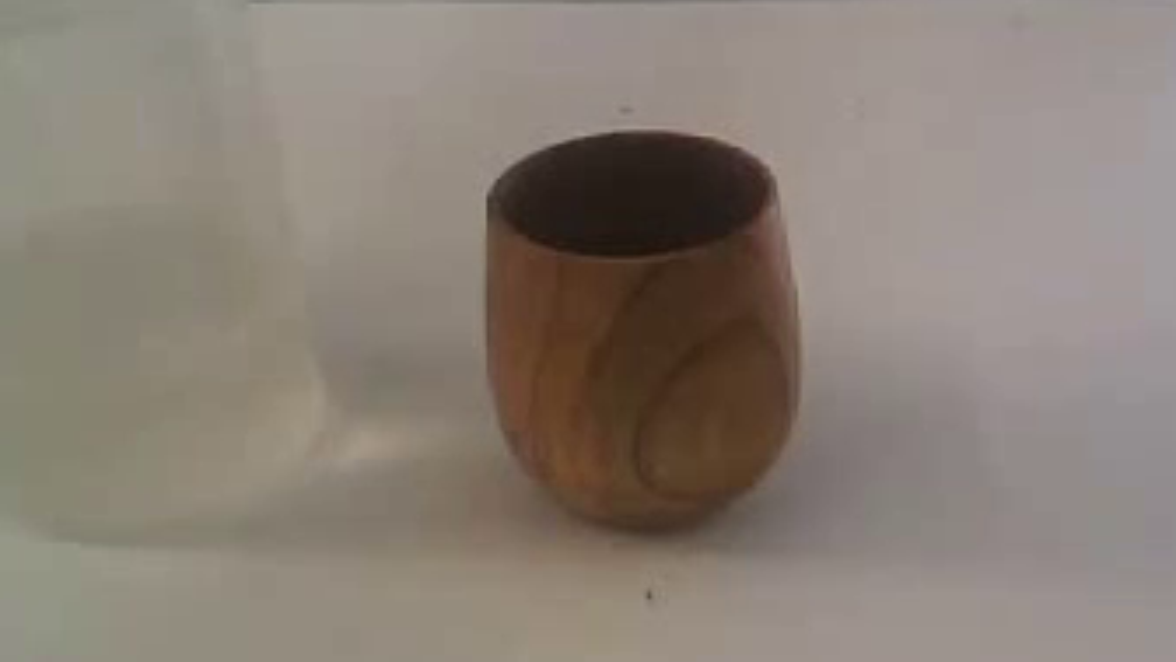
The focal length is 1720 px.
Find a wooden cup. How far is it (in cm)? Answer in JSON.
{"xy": [638, 264], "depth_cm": 40.2}
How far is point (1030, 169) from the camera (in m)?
0.64
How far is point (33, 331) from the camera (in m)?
0.42
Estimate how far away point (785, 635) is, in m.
0.43
